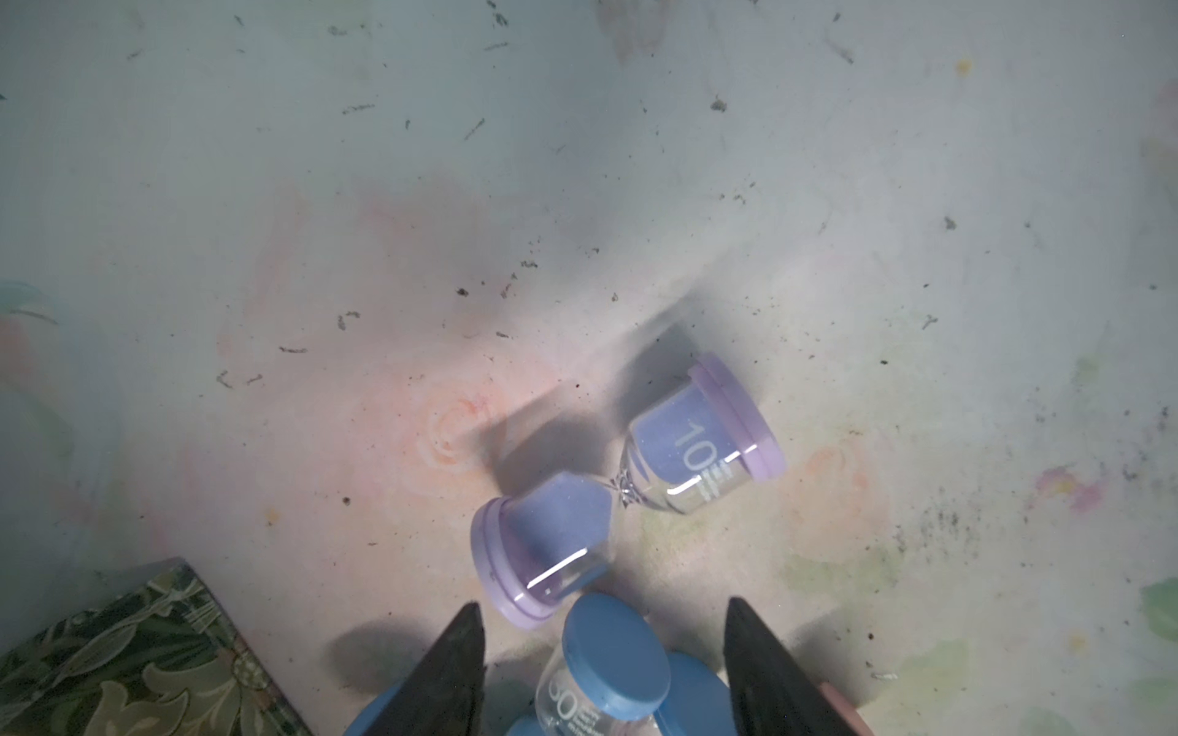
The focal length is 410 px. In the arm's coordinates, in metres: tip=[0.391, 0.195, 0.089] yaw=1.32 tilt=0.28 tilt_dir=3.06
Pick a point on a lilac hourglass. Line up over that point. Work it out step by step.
Lilac hourglass: pixel (628, 492)
Spot straight below the gripper: (601, 498)
Offset right in the image ≈ 0.010 m
Offset up in the image ≈ 0.000 m
Image right, in the arm's axes = (cos(yaw), sin(yaw)) = (cos(1.32), sin(1.32)) = (0.248, 0.969)
Image up, in the arm's axes = (-sin(yaw), cos(yaw)) = (-0.969, 0.248)
Move = offset right × image right + offset up × image up = 0.010 × (0.248, 0.969) + 0.000 × (-0.969, 0.248) = (0.002, 0.010) m
New position = tip + move = (0.391, 0.195) + (0.002, 0.010) = (0.393, 0.205) m
Length of the move = √(0.002² + 0.010²) = 0.010 m
Lined up to begin with (within 0.02 m)? 0.010 < 0.02, so yes
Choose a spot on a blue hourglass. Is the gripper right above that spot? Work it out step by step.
Blue hourglass: pixel (616, 649)
Spot straight below the gripper: (601, 498)
Offset right in the image ≈ 0.007 m
Offset up in the image ≈ -0.055 m
Image right, in the arm's axes = (cos(yaw), sin(yaw)) = (cos(1.32), sin(1.32)) = (0.248, 0.969)
Image up, in the arm's axes = (-sin(yaw), cos(yaw)) = (-0.969, 0.248)
Move = offset right × image right + offset up × image up = 0.007 × (0.248, 0.969) + (-0.055) × (-0.969, 0.248) = (0.055, -0.007) m
New position = tip + move = (0.391, 0.195) + (0.055, -0.007) = (0.446, 0.188) m
Length of the move = √(0.055² + (-0.007)²) = 0.055 m
Lined up (within 0.02 m)? 0.055 ≥ 0.02, so no
